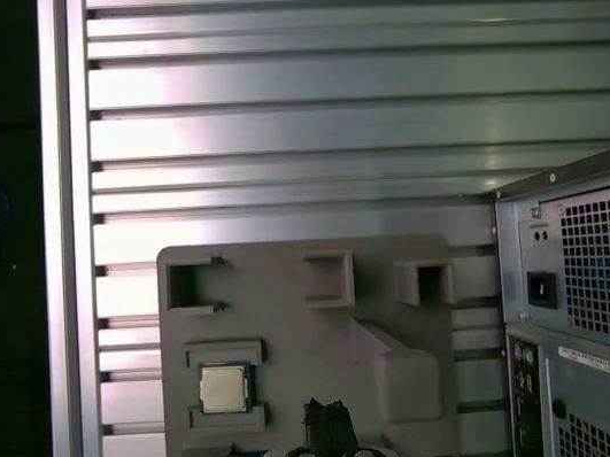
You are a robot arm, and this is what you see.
What is the distance between the camera and the cpu located at (226, 389)? No need to be exact. Say it as you would aloud. Thirty-two centimetres
What's the depth to the spot at pixel (510, 128)? No need to be exact. Say it as you would aloud. Thirty-six centimetres
Checking: how far is the spot at pixel (245, 192) from my camera right now? No need to be exact. Say it as you would aloud. Thirty-five centimetres
Say how far the spot at pixel (239, 212) is from the cpu located at (226, 389). No need to be exact. Say it as you would aloud. Thirteen centimetres
I'd like the distance from the camera to the spot at pixel (239, 212). No need to be exact. Say it as you would aloud. Thirty-five centimetres
Can you estimate how far the spot at pixel (245, 192) is from the spot at pixel (510, 128)? No need to be exact. Say it as you would aloud. Twenty-one centimetres
Is the spot at pixel (20, 377) nearer than 49 centimetres to the camera or not? Nope
What's the depth to the spot at pixel (151, 1)? No need to be exact. Say it as you would aloud. Thirty-six centimetres
